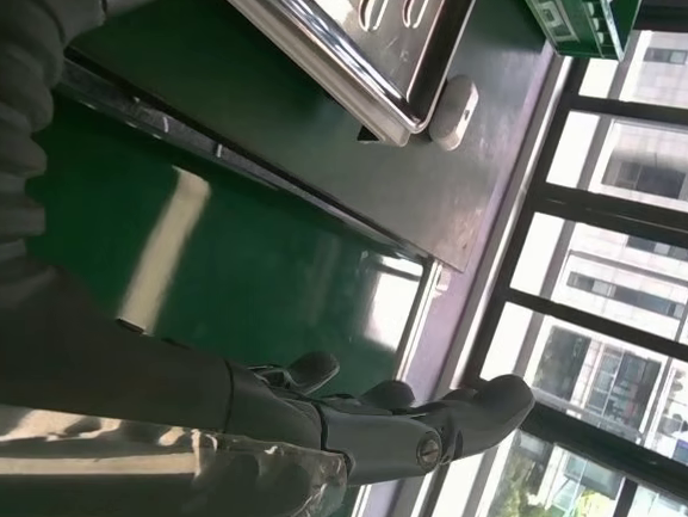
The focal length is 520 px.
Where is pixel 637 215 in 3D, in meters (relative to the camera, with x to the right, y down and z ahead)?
(1.552, -0.228, 2.563)

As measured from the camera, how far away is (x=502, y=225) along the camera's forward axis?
104.85 inches

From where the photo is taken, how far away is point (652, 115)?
2.610 meters

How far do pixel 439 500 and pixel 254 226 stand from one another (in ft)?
8.316

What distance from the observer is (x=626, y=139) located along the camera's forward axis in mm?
2676

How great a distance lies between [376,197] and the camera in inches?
22.13

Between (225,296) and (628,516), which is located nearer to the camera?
(225,296)

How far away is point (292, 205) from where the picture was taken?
1.848 ft

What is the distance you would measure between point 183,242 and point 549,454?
2.565 meters

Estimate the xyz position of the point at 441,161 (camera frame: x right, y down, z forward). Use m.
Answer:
(0.127, -0.124, 0.649)

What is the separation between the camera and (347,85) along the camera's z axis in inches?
14.45

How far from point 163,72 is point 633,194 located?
2.829m

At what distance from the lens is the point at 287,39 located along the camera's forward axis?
12.64 inches

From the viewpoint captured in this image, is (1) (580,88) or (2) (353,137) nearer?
(2) (353,137)

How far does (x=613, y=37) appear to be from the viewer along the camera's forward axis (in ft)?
2.346

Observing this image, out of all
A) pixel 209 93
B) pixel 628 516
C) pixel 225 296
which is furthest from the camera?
pixel 628 516

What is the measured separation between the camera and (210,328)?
20.66 inches

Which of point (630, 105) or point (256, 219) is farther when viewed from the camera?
point (630, 105)

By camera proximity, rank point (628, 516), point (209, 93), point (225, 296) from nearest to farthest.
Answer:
point (209, 93), point (225, 296), point (628, 516)

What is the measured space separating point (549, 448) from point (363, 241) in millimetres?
2327

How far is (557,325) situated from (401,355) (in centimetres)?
214.7

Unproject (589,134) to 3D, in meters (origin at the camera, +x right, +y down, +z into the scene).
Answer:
(1.392, -0.703, 2.776)

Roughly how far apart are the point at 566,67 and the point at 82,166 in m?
2.957
